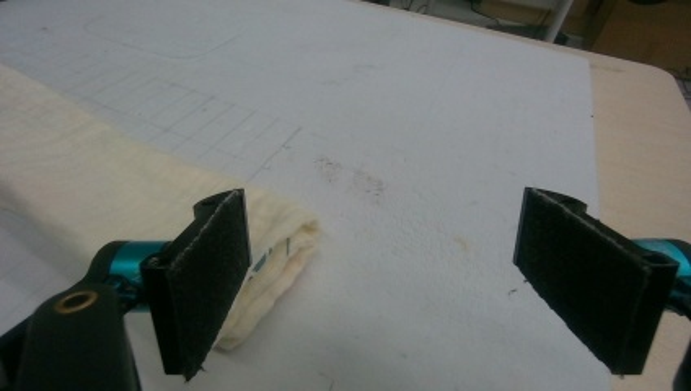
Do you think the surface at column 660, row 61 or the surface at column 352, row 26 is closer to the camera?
surface at column 352, row 26

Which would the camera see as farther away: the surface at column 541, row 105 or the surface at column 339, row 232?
surface at column 541, row 105

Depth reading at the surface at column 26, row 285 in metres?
0.157

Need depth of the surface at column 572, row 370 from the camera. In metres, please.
0.146

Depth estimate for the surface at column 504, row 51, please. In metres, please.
0.367

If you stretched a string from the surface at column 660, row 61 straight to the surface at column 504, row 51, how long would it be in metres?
2.112

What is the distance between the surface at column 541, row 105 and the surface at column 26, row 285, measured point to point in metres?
0.355

